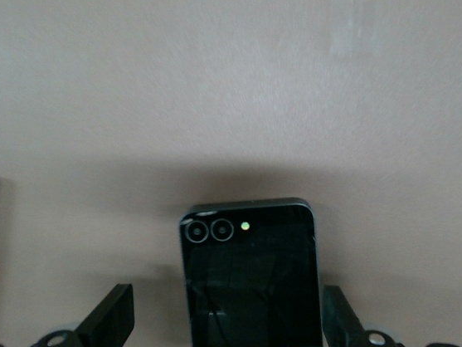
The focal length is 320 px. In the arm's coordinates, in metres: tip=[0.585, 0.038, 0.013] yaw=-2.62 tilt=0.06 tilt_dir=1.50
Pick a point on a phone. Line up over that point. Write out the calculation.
Phone: pixel (249, 252)
Spot straight below the gripper: (228, 292)
Error right in the image ~ 0.011 m
Error up in the image ~ 0.021 m
Image right, in the arm's axes = (cos(yaw), sin(yaw)) = (cos(-2.62), sin(-2.62)) = (-0.867, -0.498)
Image up, in the arm's axes = (-sin(yaw), cos(yaw)) = (0.498, -0.867)
Move = error right * image right + error up * image up = 0.011 * (-0.867, -0.498) + 0.021 * (0.498, -0.867) = (0.001, -0.024) m
Goal = tip + move = (0.585, 0.038) + (0.001, -0.024) = (0.586, 0.014) m
Length of the move = sqrt(0.001**2 + (-0.024)**2) = 0.024 m
Lined up before the move (within 0.02 m)? 0.024 >= 0.02, so no
